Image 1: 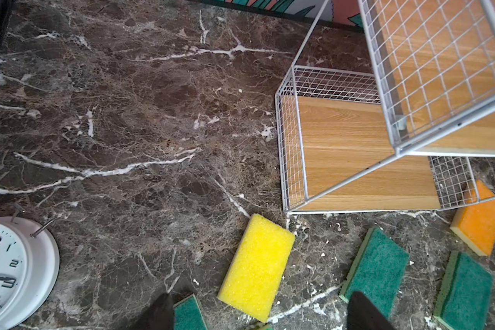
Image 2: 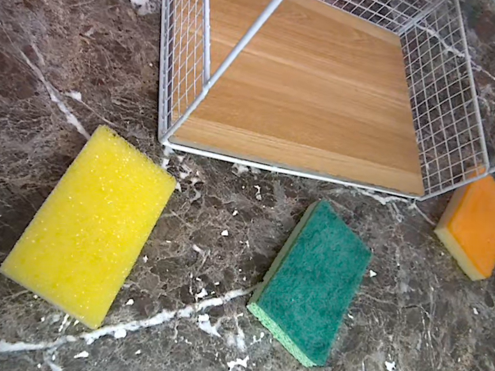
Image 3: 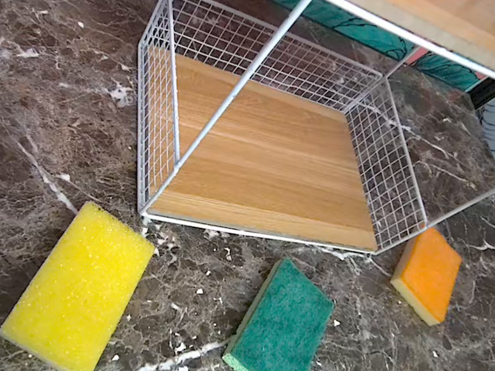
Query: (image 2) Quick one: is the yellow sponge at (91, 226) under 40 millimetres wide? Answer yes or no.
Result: no
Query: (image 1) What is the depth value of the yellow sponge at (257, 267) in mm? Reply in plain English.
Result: Approximately 352 millimetres.
